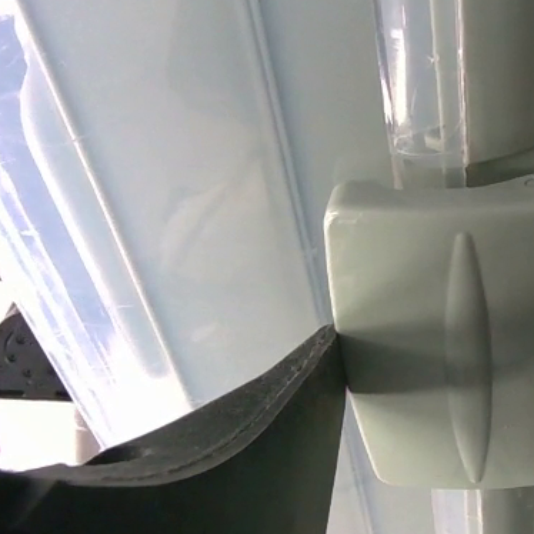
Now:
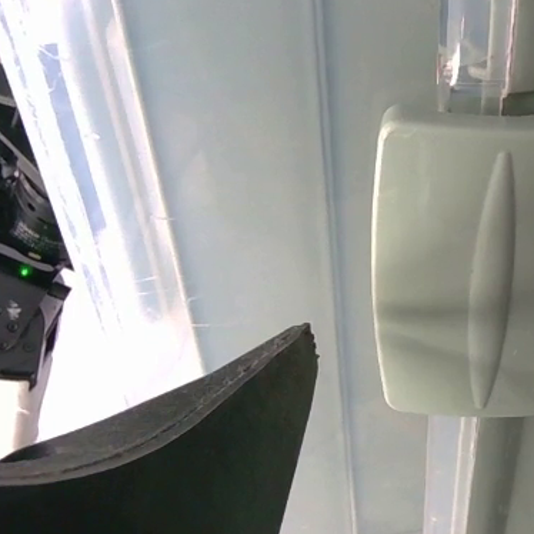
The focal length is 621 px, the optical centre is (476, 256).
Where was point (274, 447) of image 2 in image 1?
on the gripper
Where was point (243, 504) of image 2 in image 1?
on the gripper
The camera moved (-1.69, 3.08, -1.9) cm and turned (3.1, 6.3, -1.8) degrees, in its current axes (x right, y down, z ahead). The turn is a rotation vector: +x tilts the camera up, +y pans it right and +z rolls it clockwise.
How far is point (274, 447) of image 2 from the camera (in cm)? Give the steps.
In image 1: it moves with the camera, so can't triangulate
Depth ≈ 11.7 cm
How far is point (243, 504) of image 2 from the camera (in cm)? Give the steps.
In image 1: it moves with the camera, so can't triangulate
Depth ≈ 10.1 cm
